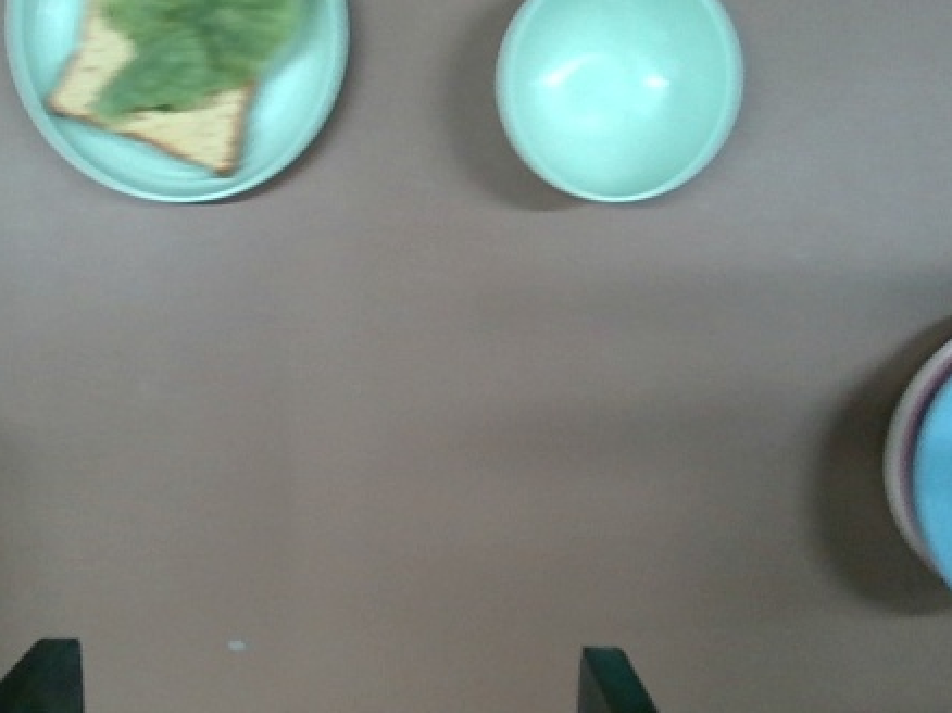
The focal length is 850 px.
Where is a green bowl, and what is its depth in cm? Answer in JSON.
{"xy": [618, 83], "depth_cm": 51.3}
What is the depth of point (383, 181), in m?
0.533
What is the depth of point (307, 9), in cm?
50.4
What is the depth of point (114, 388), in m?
0.554
